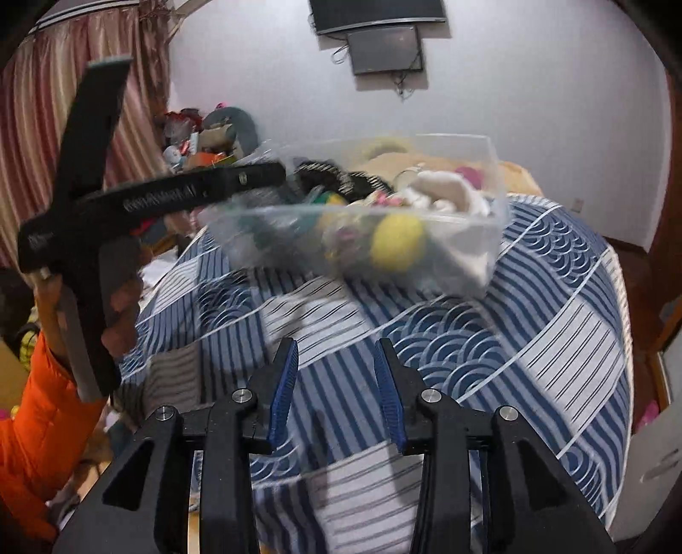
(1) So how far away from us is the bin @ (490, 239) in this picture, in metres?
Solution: 0.133
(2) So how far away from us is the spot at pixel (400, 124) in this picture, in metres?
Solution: 1.297
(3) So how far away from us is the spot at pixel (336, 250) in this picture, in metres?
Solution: 0.200
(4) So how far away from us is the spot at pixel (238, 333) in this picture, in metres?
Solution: 0.217
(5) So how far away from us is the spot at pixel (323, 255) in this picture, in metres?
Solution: 0.211
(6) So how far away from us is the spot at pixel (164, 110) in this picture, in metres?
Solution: 1.442
